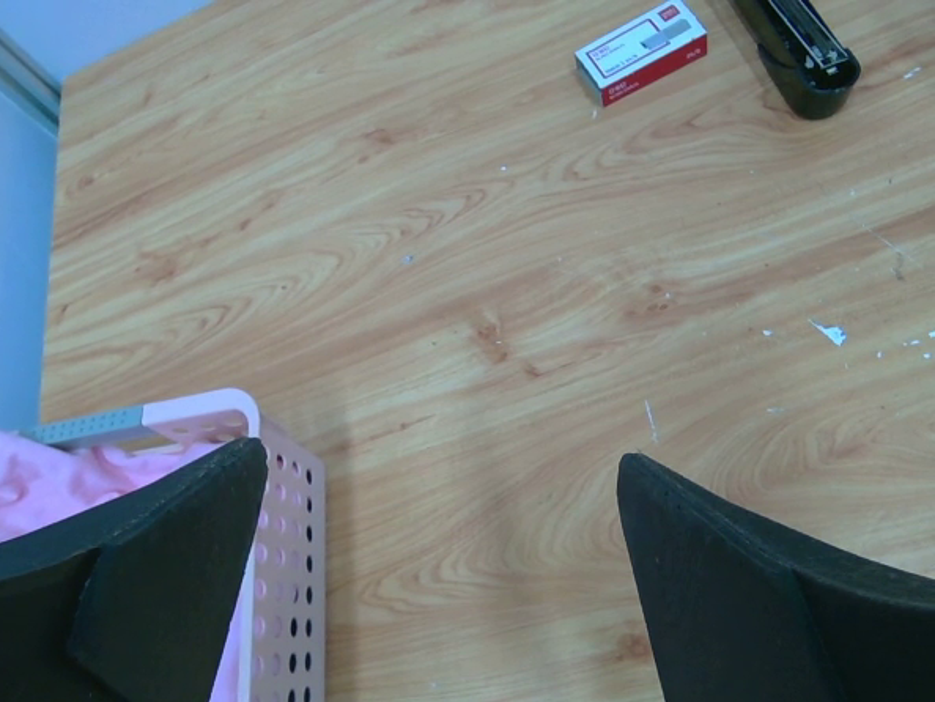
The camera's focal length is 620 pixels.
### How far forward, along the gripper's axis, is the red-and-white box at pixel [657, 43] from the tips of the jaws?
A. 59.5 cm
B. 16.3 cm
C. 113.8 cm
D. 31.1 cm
D. 31.1 cm

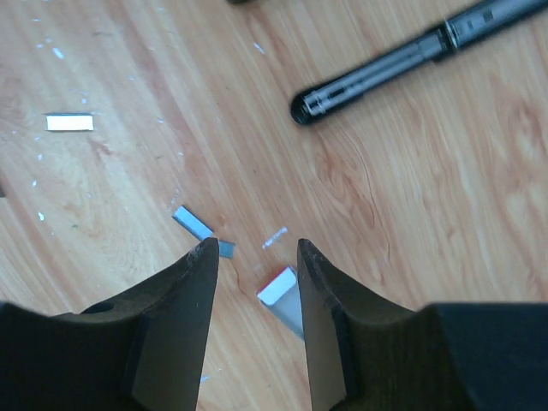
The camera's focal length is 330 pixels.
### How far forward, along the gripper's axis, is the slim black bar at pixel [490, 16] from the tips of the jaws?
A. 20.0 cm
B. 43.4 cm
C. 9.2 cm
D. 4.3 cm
A. 20.0 cm

